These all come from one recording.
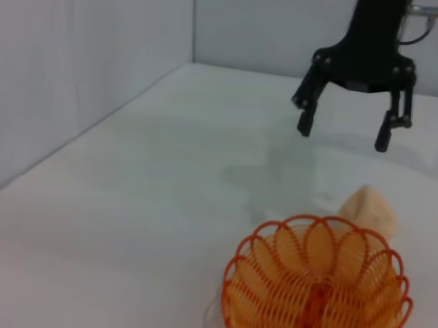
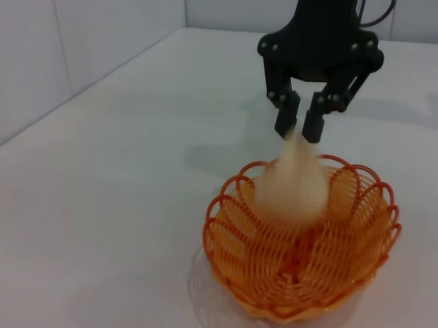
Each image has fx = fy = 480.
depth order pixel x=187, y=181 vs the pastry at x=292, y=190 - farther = pixel x=187, y=181
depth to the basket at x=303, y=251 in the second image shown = 37.4cm
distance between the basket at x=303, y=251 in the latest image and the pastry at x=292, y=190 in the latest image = 4.9cm
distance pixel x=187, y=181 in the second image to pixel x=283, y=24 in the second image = 54.5cm
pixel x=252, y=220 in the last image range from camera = 40.1cm
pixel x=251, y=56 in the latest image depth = 81.7cm
